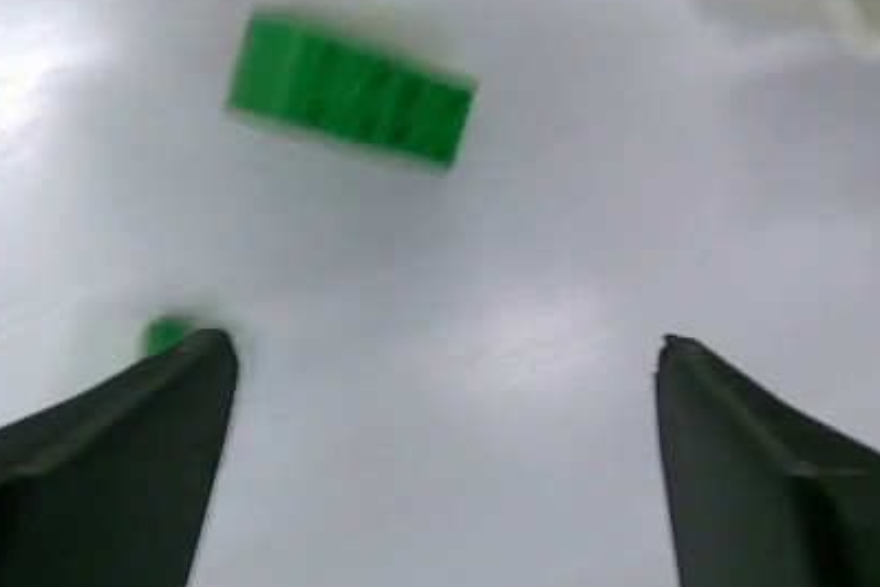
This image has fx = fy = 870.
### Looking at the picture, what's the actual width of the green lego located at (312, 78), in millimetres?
29 mm, roughly.

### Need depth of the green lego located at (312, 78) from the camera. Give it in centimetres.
It's about 25.7 cm away.

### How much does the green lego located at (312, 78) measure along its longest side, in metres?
Probably 0.076 m.

